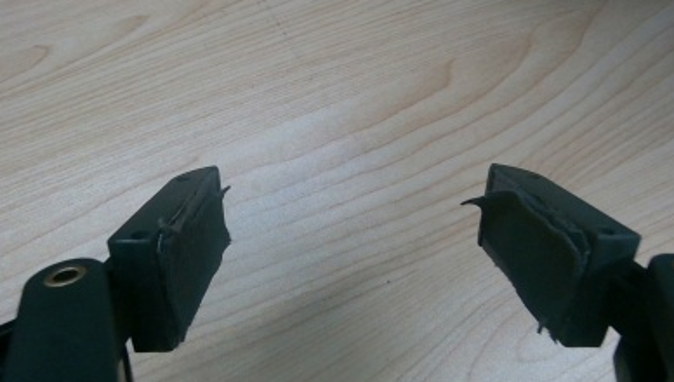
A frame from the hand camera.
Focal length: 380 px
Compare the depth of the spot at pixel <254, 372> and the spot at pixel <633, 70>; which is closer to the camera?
the spot at pixel <254, 372>
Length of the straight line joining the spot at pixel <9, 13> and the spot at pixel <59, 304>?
around 22.1 cm
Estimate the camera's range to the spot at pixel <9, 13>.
around 19.8 cm
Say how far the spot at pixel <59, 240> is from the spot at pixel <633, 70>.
around 28.8 cm
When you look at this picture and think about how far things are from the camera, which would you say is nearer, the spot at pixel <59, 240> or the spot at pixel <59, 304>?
the spot at pixel <59, 304>
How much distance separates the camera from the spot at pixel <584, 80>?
around 19.9 cm
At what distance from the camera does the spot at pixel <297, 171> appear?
around 16.9 cm
